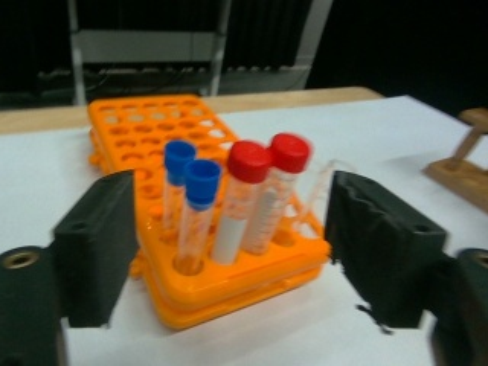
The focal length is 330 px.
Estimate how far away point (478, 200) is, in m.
0.361
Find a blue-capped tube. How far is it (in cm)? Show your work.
Position in the image: (202, 171)
Edges: (182, 216), (211, 219)
Span in the image = sqrt((211 - 182)^2 + (219 - 216)^2) = 29 px
Real span: about 1.4 cm
Distance = focal length * real span / span in the image = 330 * 1.4 / 29 = 15.9 cm
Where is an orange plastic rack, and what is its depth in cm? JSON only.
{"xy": [138, 124], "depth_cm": 31.4}
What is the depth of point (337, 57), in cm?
141.6
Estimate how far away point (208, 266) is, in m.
0.191
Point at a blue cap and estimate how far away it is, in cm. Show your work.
Position in the image: (180, 148)
Edges: (180, 141), (180, 185)
Span in the image = 185 - 141 = 44 px
Real span: about 2.2 cm
Distance = focal length * real span / span in the image = 330 * 2.2 / 44 = 16.5 cm
